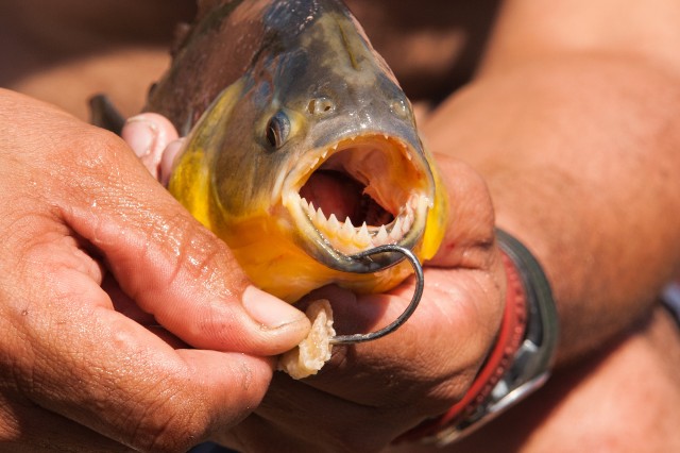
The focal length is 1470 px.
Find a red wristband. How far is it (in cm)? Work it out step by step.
Pixel: (491, 363)
Opposite edges: (417, 439), (525, 295)
Span in pixels = √((525 - 417)² + (439 - 295)²) = 180 px
True span ≈ 5.7 cm
Depth = focal length × true span / span in pixels = 1470 × 5.7 / 180 = 46.5 cm
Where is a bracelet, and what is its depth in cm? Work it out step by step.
Pixel: (508, 353)
Opposite edges: (448, 442), (542, 270)
Span in pixels = √((542 - 448)² + (442 - 270)²) = 196 px
True span ≈ 6.3 cm
Depth = focal length × true span / span in pixels = 1470 × 6.3 / 196 = 47.2 cm
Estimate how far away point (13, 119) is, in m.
0.351
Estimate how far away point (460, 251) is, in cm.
41.1
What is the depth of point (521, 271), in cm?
47.9
